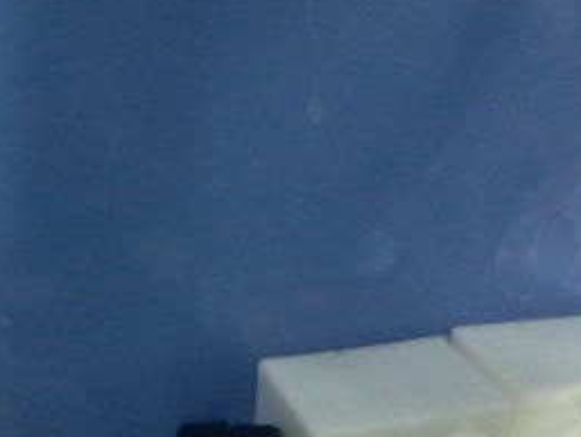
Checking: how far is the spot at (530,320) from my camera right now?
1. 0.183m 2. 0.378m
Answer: 1
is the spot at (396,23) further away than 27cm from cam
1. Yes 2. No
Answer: 2
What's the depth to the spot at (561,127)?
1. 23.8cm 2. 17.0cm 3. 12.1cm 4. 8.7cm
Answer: 2
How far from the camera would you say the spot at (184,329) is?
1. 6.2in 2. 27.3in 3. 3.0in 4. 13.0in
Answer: 1
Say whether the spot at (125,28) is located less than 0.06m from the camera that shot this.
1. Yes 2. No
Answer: 2
